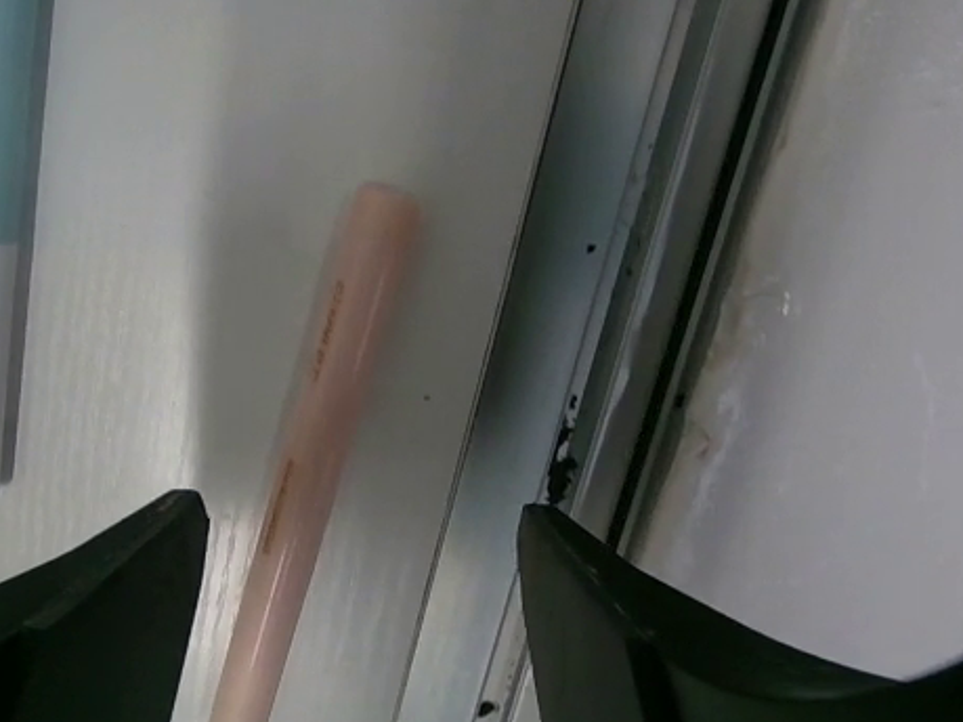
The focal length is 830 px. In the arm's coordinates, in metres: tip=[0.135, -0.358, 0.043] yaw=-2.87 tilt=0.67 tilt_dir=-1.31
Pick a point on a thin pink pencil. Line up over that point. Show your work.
Thin pink pencil: pixel (378, 229)
Where the gripper would land: (362, 472)
Offset right in the picture ≈ 0.004 m
Offset up in the picture ≈ 0.051 m
Picture right, in the arm's axes = (cos(yaw), sin(yaw)) = (cos(-2.87), sin(-2.87)) = (-0.963, -0.268)
Picture up, in the arm's axes = (-sin(yaw), cos(yaw)) = (0.268, -0.963)
Move = offset right · picture right + offset up · picture up = 0.004 · (-0.963, -0.268) + 0.051 · (0.268, -0.963) = (0.010, -0.050) m
Goal = tip + move = (0.135, -0.358) + (0.010, -0.050) = (0.145, -0.408) m
Distance to move = √(0.010² + (-0.050)²) = 0.051 m
Lined up before moving (within 0.02 m)? 0.051 ≥ 0.02, so no
